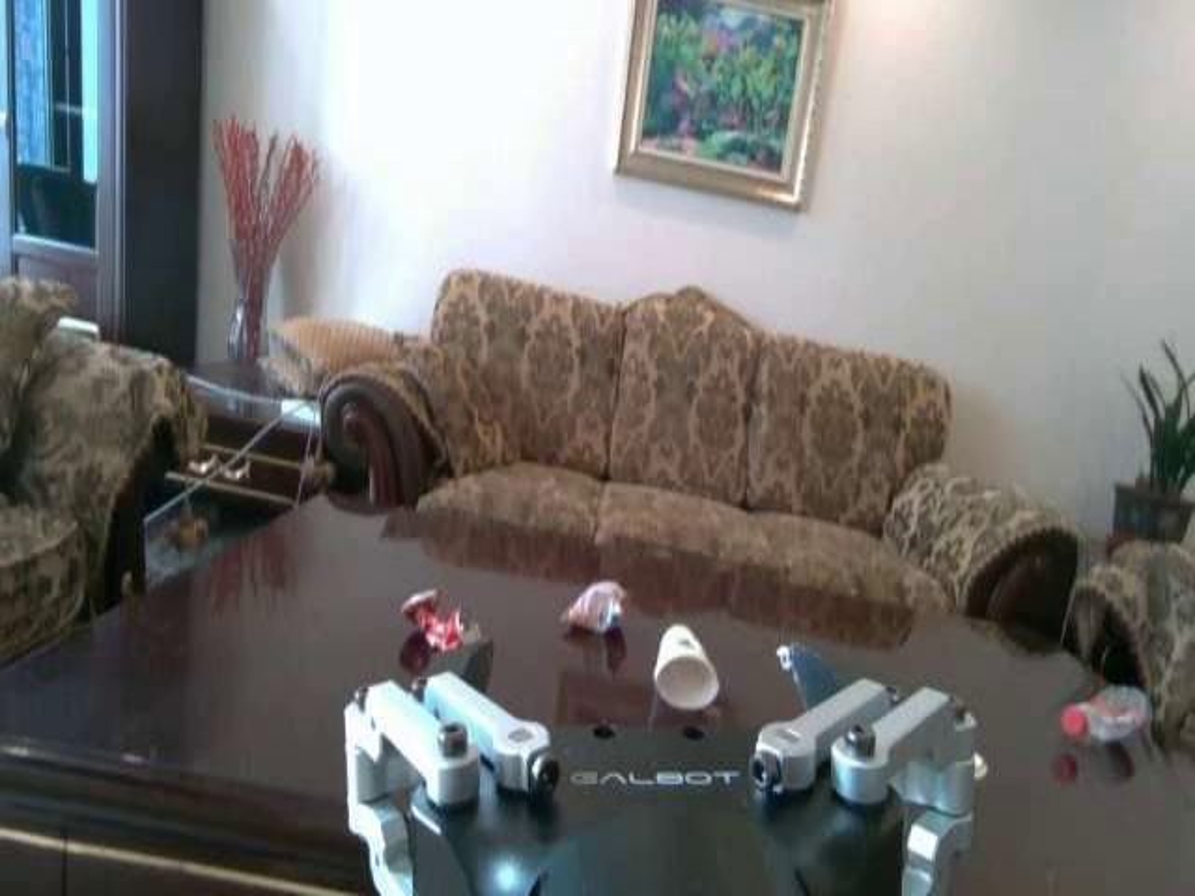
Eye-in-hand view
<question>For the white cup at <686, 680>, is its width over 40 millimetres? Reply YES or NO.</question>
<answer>YES</answer>
